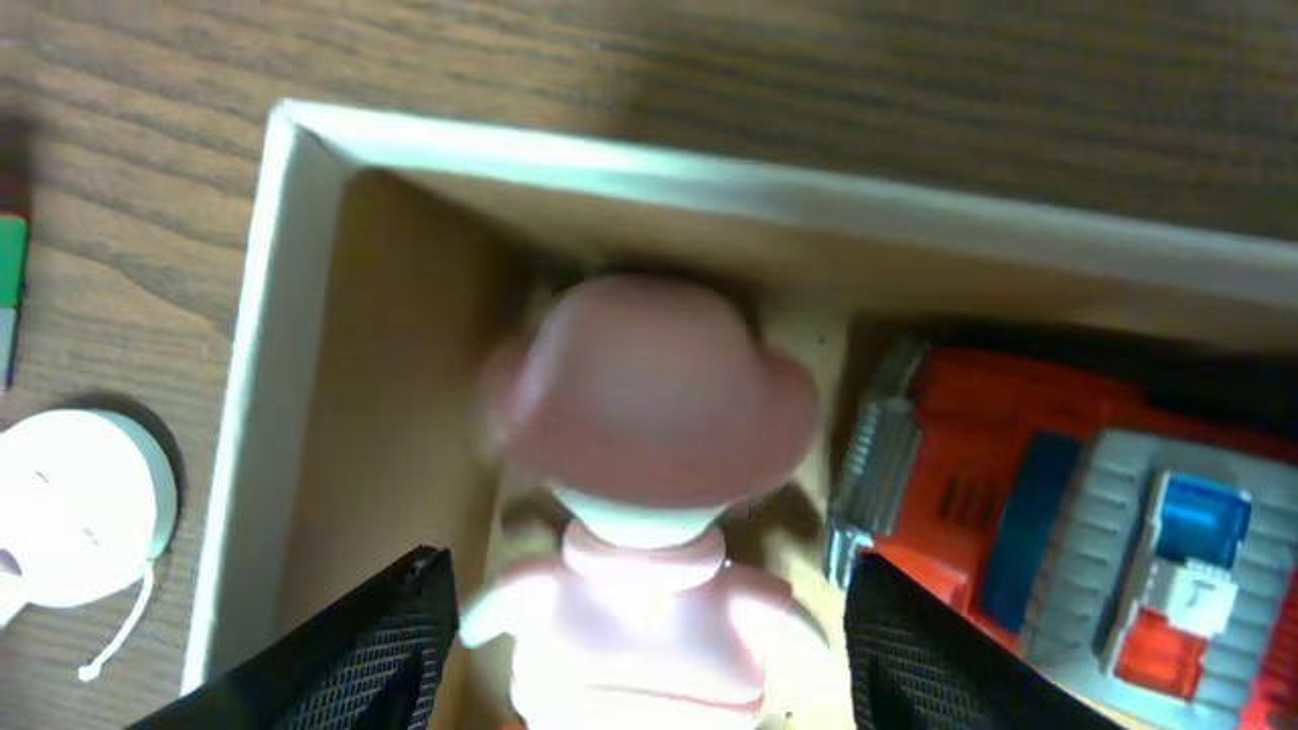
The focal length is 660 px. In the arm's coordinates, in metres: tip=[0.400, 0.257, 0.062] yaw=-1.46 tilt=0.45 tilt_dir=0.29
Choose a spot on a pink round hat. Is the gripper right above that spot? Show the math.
Pink round hat: pixel (650, 406)
Going straight down, the gripper lands at: (655, 552)
Error right in the image ~ -0.001 m
Error up in the image ~ 0.028 m
Image right, in the arm's axes = (cos(yaw), sin(yaw)) = (cos(-1.46), sin(-1.46)) = (0.111, -0.994)
Image up, in the arm's axes = (-sin(yaw), cos(yaw)) = (0.994, 0.111)
Move = error right * image right + error up * image up = -0.001 * (0.111, -0.994) + 0.028 * (0.994, 0.111) = (0.028, 0.004) m
Goal = tip + move = (0.400, 0.257) + (0.028, 0.004) = (0.428, 0.261) m
Distance to move = sqrt(0.028**2 + 0.004**2) = 0.028 m
Lined up (within 0.02 m)? 0.028 >= 0.02, so no
